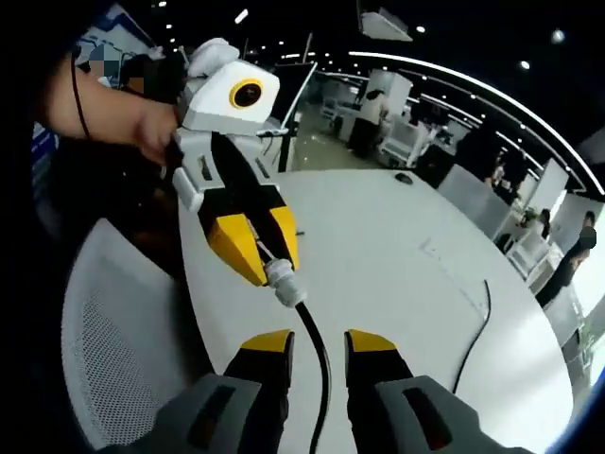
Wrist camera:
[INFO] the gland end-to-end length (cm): 3.1
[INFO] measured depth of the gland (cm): 11.7
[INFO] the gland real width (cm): 1.6
